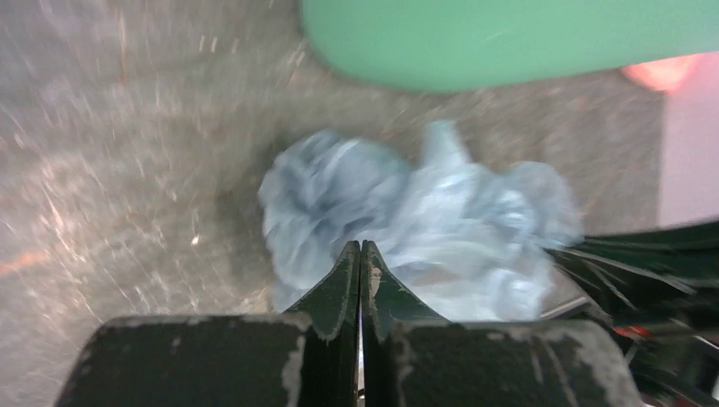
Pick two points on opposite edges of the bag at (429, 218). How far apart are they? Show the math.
Actual span: about 23.4 cm
Edge pixels: (263, 209), (582, 227)
Apparent span = sqrt((582 - 263)^2 + (227 - 209)^2) = 320 px
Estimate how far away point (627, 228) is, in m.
0.57
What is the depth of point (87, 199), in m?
0.21
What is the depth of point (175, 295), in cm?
24.5
